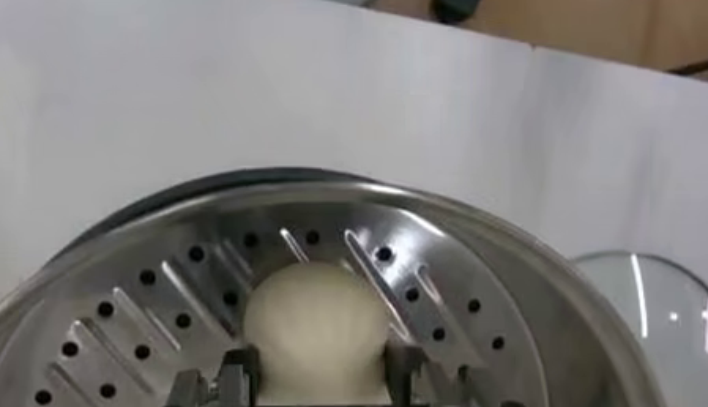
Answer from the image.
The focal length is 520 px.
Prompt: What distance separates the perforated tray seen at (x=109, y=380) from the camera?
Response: From where the picture was taken, the perforated tray seen at (x=109, y=380) is about 0.213 meters away.

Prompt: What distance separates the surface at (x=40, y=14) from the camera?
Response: From where the picture was taken, the surface at (x=40, y=14) is about 0.323 meters away.

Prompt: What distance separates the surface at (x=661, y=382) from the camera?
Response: From where the picture was taken, the surface at (x=661, y=382) is about 0.480 meters away.

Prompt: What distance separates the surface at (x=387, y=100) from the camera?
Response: From where the picture was taken, the surface at (x=387, y=100) is about 0.394 meters away.

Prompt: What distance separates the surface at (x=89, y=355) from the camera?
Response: From where the picture was taken, the surface at (x=89, y=355) is about 0.210 meters away.

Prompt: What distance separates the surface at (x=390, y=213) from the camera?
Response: From where the picture was taken, the surface at (x=390, y=213) is about 0.239 meters away.

